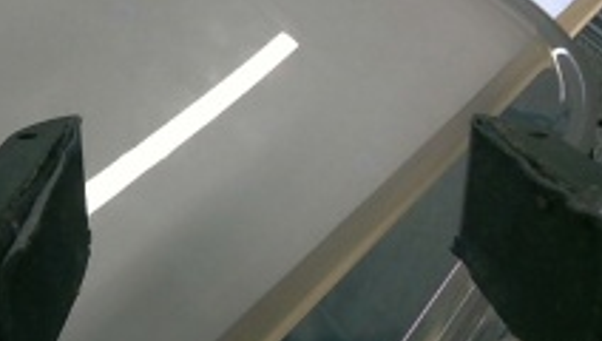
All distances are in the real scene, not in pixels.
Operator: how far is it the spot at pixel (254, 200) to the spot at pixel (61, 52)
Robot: 6.2 centimetres.
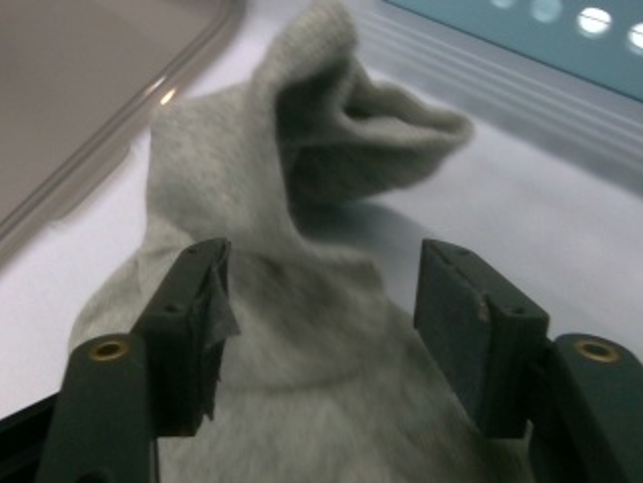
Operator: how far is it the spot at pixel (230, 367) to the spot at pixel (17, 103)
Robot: 17.1 centimetres.
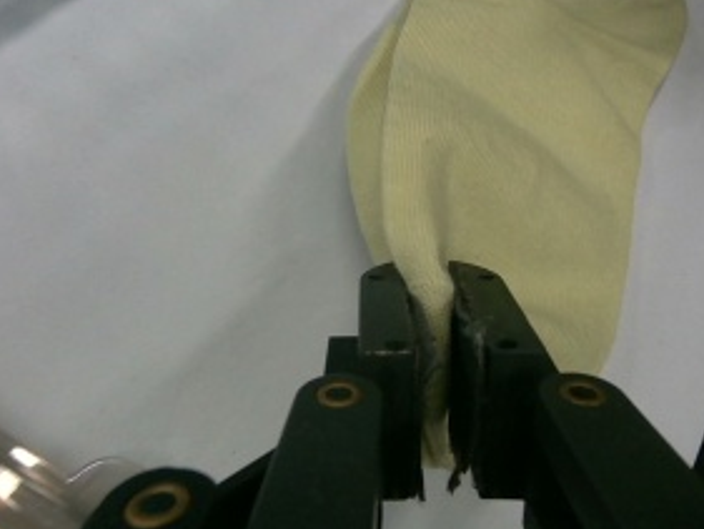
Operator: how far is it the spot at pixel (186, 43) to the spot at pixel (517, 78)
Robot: 9.2 centimetres.
